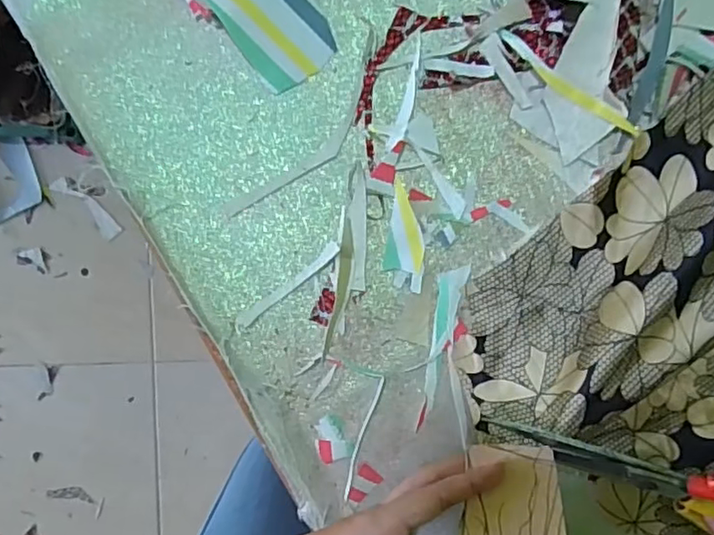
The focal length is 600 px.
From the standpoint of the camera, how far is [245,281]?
36.7 centimetres

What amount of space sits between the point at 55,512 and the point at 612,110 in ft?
3.766

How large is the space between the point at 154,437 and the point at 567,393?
0.941 meters

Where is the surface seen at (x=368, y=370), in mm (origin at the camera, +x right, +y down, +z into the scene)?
(7, 65, 368)

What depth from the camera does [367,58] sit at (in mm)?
375

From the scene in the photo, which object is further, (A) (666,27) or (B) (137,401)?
(B) (137,401)

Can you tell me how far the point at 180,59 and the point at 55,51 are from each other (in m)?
0.075

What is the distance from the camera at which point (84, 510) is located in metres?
1.080

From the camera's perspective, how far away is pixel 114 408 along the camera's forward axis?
1.096 meters

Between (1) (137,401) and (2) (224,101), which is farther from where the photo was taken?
(1) (137,401)

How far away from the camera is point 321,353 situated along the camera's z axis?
0.365m

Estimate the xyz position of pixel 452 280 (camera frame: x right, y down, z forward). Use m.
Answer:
(0.059, 0.010, 0.370)

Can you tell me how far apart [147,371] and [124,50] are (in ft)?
2.736

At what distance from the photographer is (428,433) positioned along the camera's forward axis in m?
0.367

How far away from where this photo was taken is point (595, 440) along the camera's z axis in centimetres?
36.8

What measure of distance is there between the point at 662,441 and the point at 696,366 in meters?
0.051

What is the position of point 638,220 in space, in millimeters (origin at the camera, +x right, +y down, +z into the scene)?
(171, -27, 368)

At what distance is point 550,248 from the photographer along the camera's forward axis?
0.370m

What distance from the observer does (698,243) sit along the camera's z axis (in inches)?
13.35

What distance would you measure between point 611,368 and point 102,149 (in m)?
0.321

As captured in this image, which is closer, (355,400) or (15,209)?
(355,400)
